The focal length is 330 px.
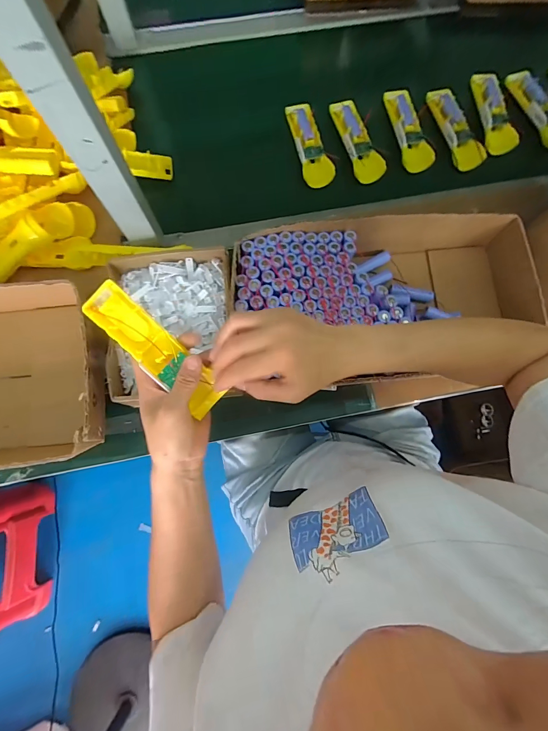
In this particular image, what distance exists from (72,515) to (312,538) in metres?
1.141

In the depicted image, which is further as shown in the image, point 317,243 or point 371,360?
point 317,243

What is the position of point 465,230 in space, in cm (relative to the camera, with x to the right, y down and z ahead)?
(27.3, -19.3, 47.6)

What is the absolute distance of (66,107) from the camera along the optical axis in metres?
0.293

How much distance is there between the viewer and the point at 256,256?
460 millimetres

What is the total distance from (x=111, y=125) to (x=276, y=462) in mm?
631

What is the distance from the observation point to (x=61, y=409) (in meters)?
0.538

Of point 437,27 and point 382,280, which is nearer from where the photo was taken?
point 382,280

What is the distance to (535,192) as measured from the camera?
22.02 inches

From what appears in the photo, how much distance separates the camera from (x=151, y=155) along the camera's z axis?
0.548 metres

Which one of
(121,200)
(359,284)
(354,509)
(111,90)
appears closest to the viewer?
(354,509)

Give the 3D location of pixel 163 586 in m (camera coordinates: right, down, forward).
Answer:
(-0.120, 0.240, 0.362)

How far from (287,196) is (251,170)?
0.319 ft

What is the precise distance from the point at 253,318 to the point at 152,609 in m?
0.331

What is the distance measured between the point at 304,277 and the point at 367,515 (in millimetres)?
302

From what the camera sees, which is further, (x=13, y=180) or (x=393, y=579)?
(x=13, y=180)

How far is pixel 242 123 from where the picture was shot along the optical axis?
701 millimetres

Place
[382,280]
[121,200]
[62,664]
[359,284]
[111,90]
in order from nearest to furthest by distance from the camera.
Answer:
[121,200] < [359,284] < [382,280] < [111,90] < [62,664]

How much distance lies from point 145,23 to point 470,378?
835 millimetres

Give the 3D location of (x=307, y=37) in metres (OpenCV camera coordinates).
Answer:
(0.063, -0.623, 0.634)

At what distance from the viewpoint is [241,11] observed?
0.642m

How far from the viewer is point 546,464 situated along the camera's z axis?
0.255 metres

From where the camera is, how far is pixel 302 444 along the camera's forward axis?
0.655m
